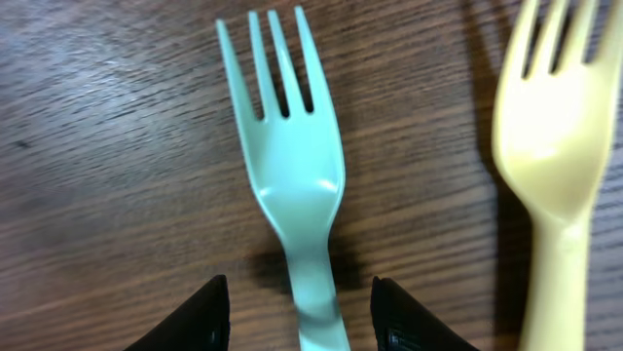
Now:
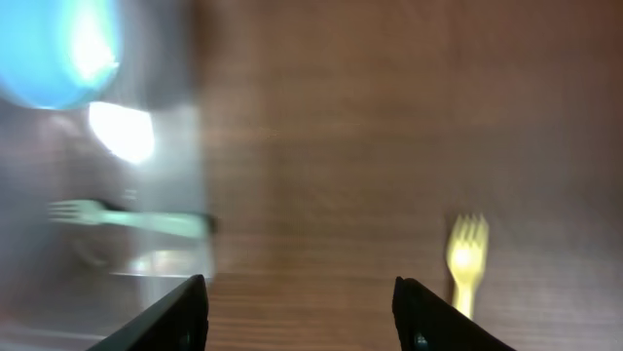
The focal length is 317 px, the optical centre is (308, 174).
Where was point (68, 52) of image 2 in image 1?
out of view
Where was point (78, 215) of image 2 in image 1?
out of view
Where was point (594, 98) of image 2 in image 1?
out of view
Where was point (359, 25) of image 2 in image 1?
out of view
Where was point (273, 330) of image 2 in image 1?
out of view
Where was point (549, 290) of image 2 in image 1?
out of view
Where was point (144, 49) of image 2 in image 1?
out of view
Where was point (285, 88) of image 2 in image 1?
out of view
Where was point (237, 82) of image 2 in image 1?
out of view
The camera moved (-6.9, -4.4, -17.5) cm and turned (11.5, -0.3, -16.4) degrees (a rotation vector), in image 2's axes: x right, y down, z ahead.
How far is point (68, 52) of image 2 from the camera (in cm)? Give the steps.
Match in image 1: out of view, so can't triangulate
Depth by eye ≈ 26.4 cm
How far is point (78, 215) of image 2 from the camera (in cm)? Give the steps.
Match in image 1: out of view, so can't triangulate
Depth by eye ≈ 32.6 cm
